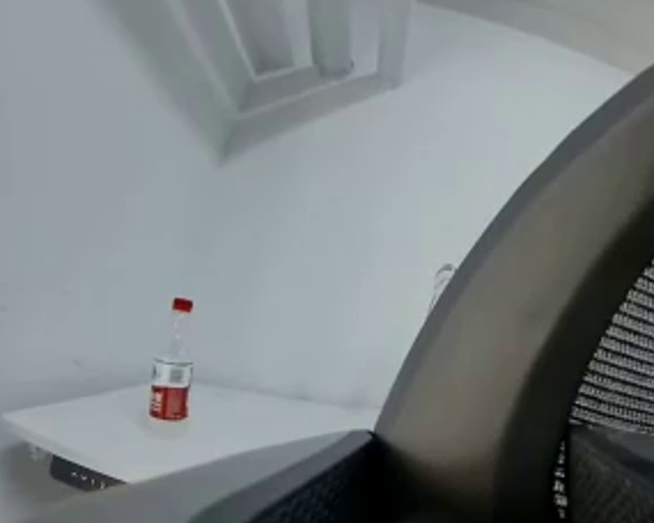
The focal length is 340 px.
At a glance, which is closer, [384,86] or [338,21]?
[338,21]

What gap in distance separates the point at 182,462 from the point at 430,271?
80.1 cm

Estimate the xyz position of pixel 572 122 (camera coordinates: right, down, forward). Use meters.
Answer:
(0.928, -0.579, 1.072)

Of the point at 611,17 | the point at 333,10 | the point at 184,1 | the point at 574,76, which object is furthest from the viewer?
the point at 611,17

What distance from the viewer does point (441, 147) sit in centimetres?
111.3

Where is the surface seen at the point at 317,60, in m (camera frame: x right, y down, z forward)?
(-0.071, -0.714, 1.188)

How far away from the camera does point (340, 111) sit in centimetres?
119.1

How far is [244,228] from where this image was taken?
1.138m

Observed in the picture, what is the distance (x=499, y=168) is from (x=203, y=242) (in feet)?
3.307

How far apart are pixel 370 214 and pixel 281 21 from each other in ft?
2.330

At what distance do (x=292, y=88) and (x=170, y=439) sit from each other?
1139 millimetres

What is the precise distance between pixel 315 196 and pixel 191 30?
0.592m

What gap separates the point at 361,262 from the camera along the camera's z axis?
41.87 inches

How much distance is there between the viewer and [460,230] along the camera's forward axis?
1.041 m

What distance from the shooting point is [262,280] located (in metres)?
1.093

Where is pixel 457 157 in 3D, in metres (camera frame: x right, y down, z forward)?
(0.428, -0.366, 1.097)

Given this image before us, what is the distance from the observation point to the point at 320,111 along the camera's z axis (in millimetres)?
1201

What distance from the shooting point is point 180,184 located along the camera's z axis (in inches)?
41.15

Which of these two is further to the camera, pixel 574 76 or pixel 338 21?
pixel 574 76

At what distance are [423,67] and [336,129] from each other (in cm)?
43.3

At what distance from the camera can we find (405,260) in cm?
104.7

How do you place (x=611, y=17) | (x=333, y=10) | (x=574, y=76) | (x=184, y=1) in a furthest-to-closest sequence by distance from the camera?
(x=611, y=17)
(x=574, y=76)
(x=333, y=10)
(x=184, y=1)

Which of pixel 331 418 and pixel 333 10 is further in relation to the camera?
pixel 333 10
